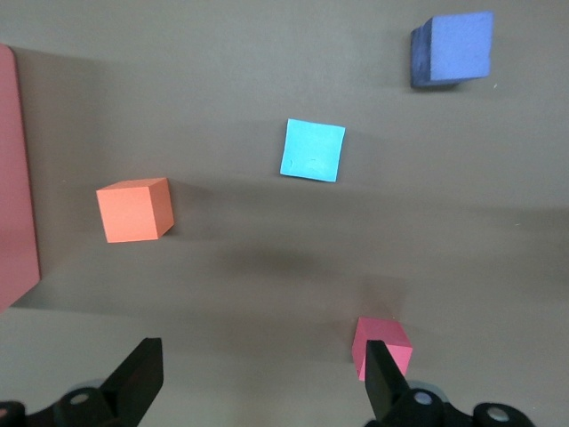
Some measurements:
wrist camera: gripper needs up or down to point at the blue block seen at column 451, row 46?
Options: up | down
up
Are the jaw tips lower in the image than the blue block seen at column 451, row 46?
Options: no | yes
yes
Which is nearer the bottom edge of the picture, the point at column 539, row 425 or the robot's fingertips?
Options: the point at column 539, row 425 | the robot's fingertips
the point at column 539, row 425
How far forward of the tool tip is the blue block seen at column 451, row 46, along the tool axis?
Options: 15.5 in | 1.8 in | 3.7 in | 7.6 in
7.6 in
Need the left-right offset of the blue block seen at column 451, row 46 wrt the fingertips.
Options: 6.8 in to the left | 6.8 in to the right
6.8 in to the right
